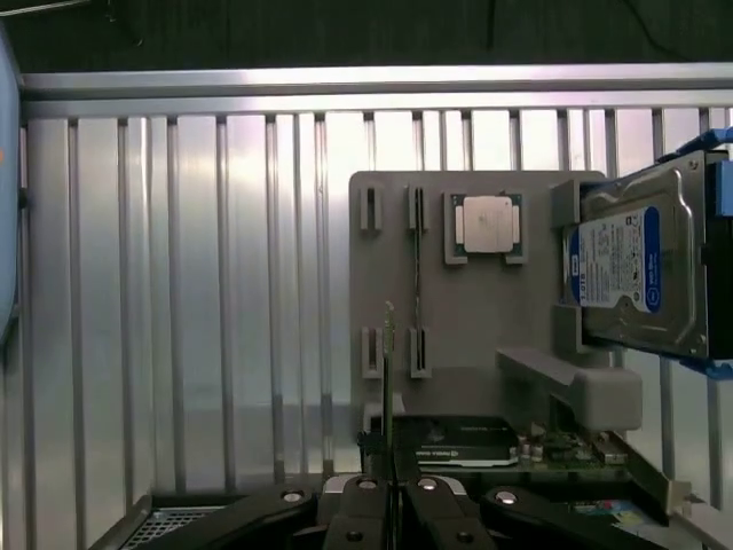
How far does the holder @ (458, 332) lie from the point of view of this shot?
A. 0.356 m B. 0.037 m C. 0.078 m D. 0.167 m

A

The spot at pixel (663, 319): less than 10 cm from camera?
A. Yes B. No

B

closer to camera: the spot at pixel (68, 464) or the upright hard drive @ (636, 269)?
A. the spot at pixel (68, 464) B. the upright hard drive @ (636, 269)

B

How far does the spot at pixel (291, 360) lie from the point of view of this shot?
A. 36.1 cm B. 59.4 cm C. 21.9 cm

A

